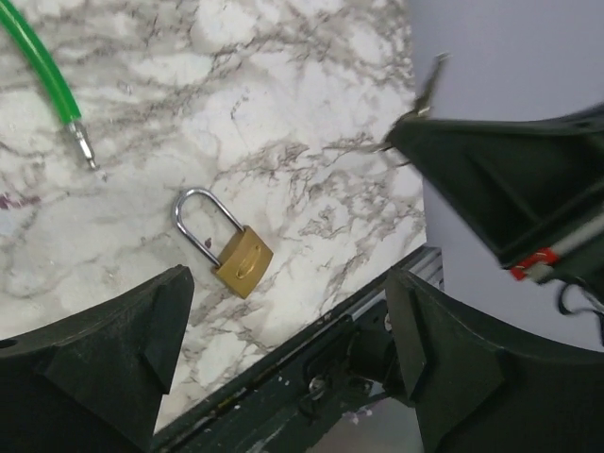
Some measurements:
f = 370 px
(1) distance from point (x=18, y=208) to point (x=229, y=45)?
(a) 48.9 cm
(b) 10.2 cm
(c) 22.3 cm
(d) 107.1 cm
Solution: c
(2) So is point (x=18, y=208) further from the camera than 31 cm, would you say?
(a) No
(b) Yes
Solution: a
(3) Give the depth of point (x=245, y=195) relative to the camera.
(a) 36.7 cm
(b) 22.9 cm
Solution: a
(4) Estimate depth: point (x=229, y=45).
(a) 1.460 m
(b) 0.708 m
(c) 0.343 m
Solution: c
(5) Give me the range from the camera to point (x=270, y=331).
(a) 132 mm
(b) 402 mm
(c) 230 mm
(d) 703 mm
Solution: b
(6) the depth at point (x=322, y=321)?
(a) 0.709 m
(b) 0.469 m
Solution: b
